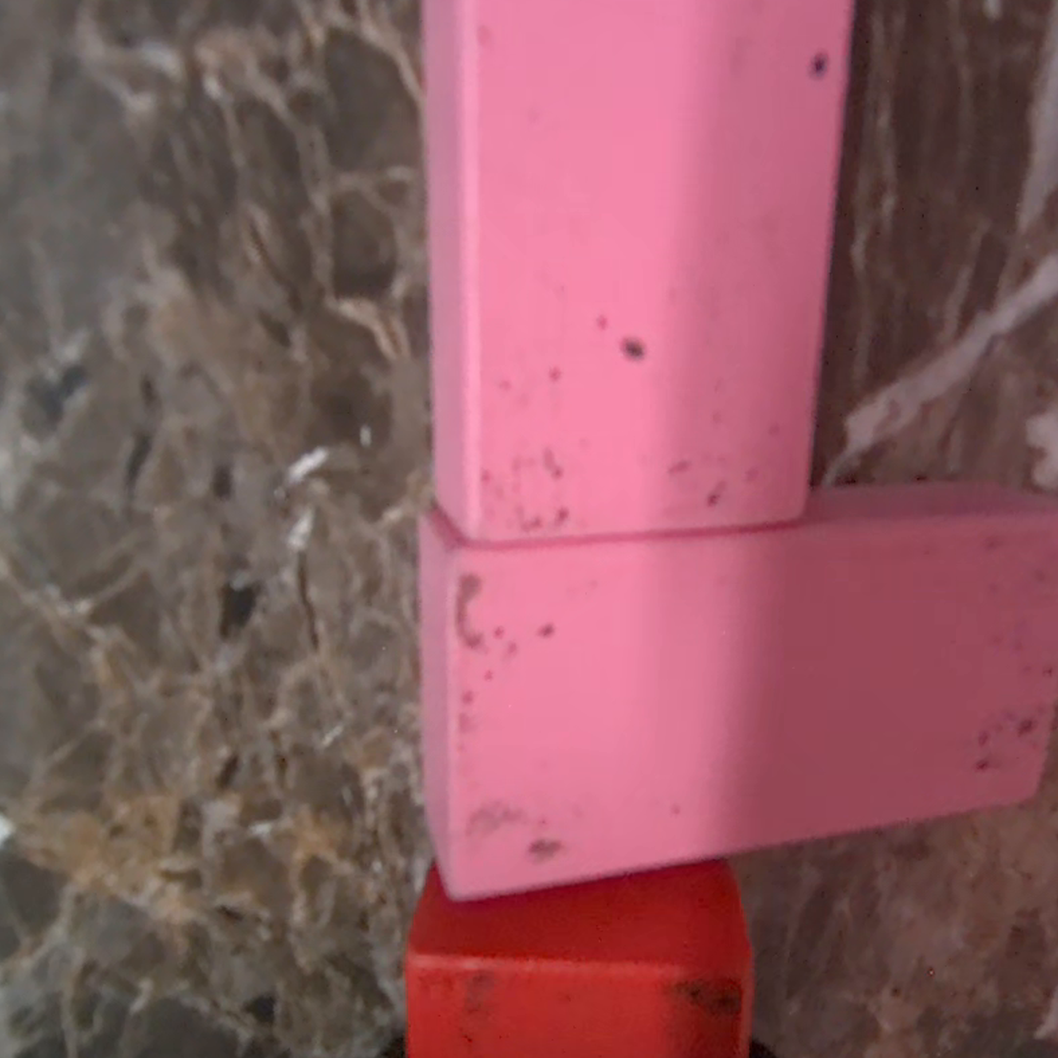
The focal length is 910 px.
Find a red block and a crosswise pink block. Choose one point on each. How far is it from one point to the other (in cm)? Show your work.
Red block: at (579, 996), depth ≈ 7.4 cm
Crosswise pink block: at (747, 693), depth ≈ 7.9 cm
Offset in the image plane ≈ 2.7 cm
Depth offset = 7.9 - 7.4 = 0.5 cm
Straight-line distance = √(offset in the image plane² + depth offset²) = √(2.7² + 0.5²) = 2.7 cm
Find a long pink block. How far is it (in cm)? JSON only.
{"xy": [650, 133], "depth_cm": 6.4}
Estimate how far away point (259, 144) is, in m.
0.069
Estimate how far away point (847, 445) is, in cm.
9.2
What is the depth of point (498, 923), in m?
0.076
